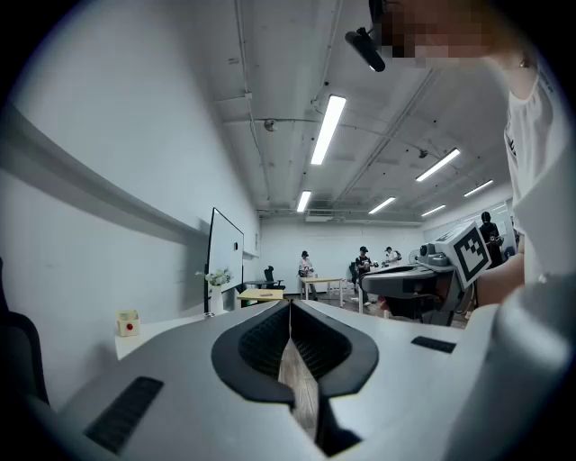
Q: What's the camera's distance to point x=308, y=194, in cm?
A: 370.7 cm
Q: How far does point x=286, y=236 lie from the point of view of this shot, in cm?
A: 608.5 cm
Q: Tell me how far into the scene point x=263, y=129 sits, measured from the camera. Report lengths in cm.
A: 216.2 cm
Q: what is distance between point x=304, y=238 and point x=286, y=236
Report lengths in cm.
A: 81.6 cm
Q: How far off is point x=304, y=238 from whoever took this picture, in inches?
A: 238.7 in
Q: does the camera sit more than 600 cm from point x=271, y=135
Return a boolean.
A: false
